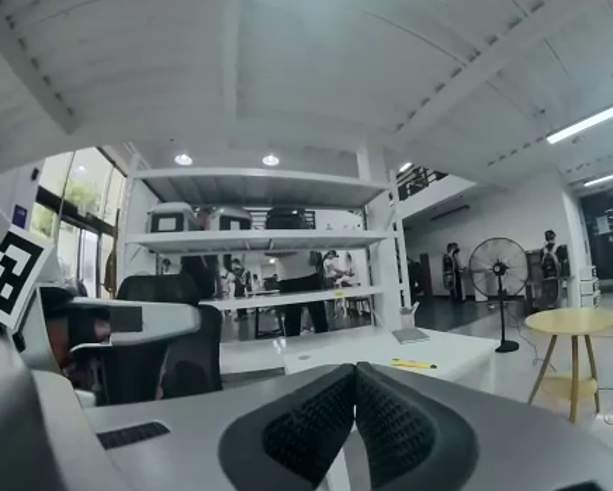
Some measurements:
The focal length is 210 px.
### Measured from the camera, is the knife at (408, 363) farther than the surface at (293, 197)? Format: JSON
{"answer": false}

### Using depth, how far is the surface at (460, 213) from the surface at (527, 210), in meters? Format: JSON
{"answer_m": 1.710}

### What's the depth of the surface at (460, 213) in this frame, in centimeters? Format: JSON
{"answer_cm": 454.0}

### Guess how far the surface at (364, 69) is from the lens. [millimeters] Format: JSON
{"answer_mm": 1642}

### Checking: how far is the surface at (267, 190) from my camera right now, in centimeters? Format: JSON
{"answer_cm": 179.9}

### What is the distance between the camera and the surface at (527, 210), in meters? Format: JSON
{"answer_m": 2.959}

